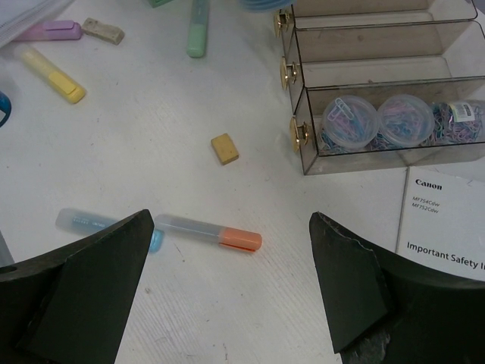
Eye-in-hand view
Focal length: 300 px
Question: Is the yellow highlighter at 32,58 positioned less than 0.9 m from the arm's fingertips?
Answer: yep

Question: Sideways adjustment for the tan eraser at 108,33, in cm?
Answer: 17.9 cm left

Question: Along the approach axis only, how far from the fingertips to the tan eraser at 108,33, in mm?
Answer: approx. 332 mm

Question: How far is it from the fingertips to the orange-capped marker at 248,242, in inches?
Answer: approx. 6.6 in

